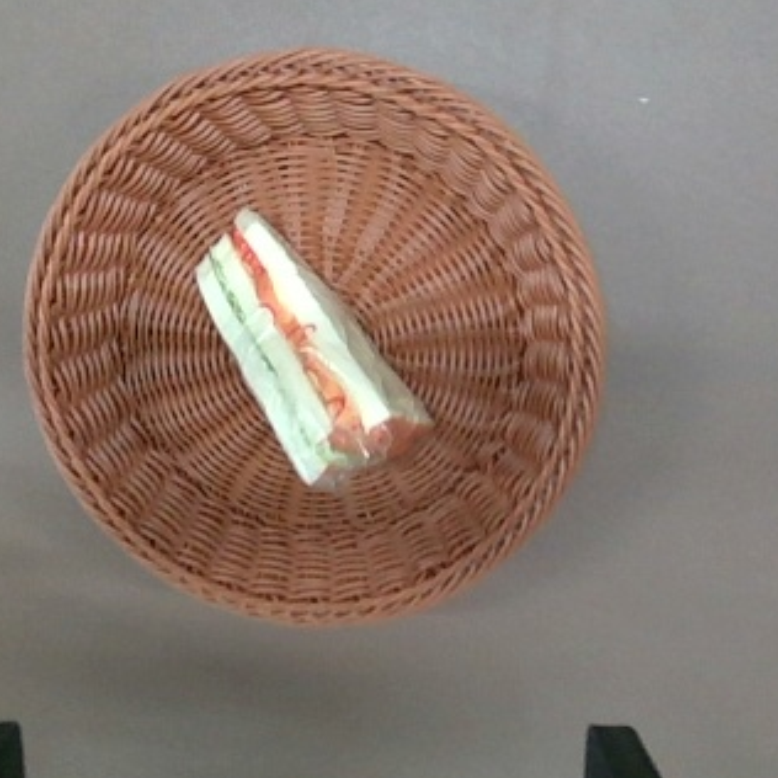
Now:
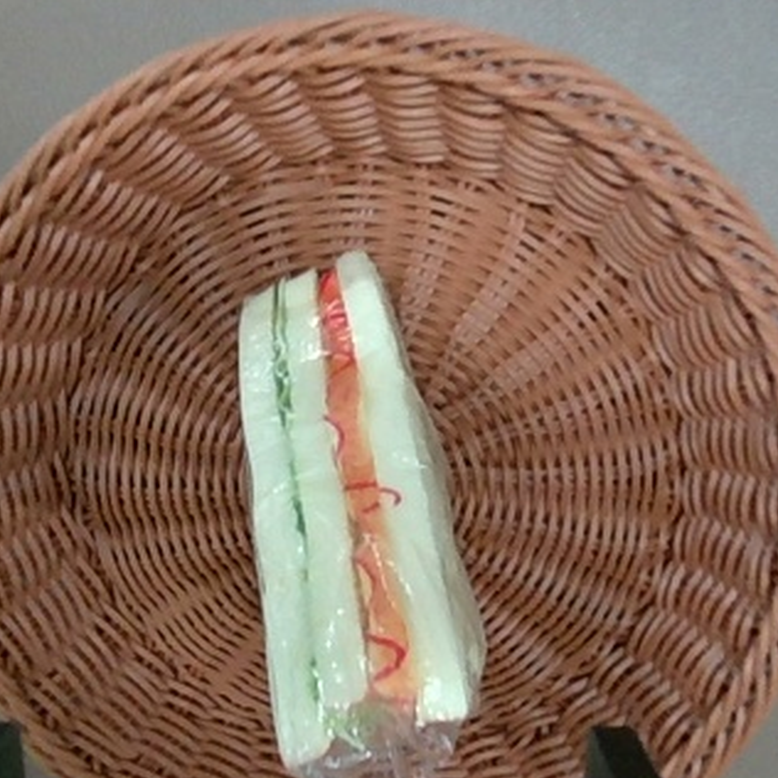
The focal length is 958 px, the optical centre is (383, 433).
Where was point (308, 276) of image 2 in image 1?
[225, 238]
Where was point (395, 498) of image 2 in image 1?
[312, 328]
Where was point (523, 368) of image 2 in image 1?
[372, 234]
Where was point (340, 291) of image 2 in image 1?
[243, 236]
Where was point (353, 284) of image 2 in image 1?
[248, 229]
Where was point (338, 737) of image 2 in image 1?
[329, 459]
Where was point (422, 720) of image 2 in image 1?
[367, 427]
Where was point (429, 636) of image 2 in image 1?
[354, 384]
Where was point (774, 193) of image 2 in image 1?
[475, 61]
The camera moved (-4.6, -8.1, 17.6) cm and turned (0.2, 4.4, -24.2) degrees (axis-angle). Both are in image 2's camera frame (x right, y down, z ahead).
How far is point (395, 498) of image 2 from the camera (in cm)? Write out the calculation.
Same point in image 1: (312, 328)
Lens distortion: small
With the camera's turn undone = (312, 328) rotated by (-0.2, -4.4, 24.2) degrees = (289, 295)
Parallax in y = 295 - 498 = -203 px
Pixels from centre = 295 - 433 = -138 px
Depth = (focal length * move down - pixels from centre * move ahead) / parallax = (958 * (-8.1) - (-138) * 17.6) / (-203) = (-7759.8 - (-2428.8)) / (-203) = -5331 / (-203) = 26.3 cm
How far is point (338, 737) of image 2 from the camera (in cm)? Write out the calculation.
Same point in image 1: (329, 459)
Lens distortion: small
With the camera's turn undone = (329, 459) rotated by (-0.2, -4.4, 24.2) degrees = (250, 422)
Parallax in y = 422 - 737 = -315 px
Pixels from centre = 422 - 433 = -11 px
Depth = (focal length * move down - pixels from centre * move ahead) / parallax = (958 * (-8.1) - (-11) * 17.6) / (-315) = (-7759.8 - (-193.6)) / (-315) = -7566.2 / (-315) = 24.0 cm
